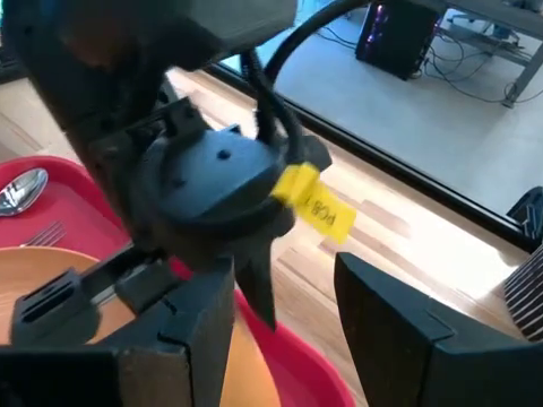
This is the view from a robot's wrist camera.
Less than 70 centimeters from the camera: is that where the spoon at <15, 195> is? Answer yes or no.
Yes.

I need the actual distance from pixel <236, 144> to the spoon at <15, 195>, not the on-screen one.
Approx. 35 centimeters.

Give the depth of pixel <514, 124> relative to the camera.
Approx. 256 centimeters.

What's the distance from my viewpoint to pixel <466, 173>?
Approx. 210 centimeters.

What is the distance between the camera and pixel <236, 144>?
Approx. 15 centimeters.

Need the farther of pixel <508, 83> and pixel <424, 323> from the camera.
Pixel <508, 83>.

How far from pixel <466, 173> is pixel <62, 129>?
Approx. 227 centimeters.

